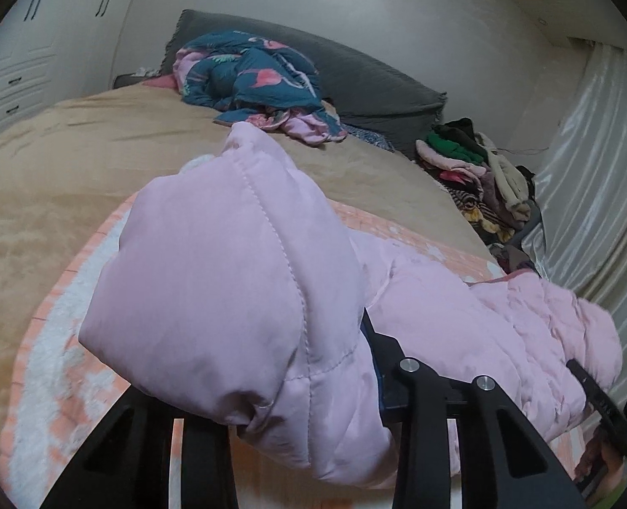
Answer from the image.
Operator: What's the depth to the surface at column 333, row 68?
Robot: 150 cm
Operator: Work out how far the surface at column 427, row 97 is from the camera's viewpoint.
Robot: 160 cm
Operator: does the surface at column 368, row 116 exceed 80 cm in distance from the camera
Robot: yes
Operator: Is the camera closer to the surface at column 255, row 445 than to the surface at column 443, row 188?
Robot: yes
Operator: Report the depth value at the surface at column 249, row 217.
Robot: 7 cm
Operator: Give me the depth of the surface at column 341, row 94.
Robot: 159 cm
Operator: Kindly provide the distance between the surface at column 255, row 445 and the surface at column 333, row 68.
Robot: 200 cm
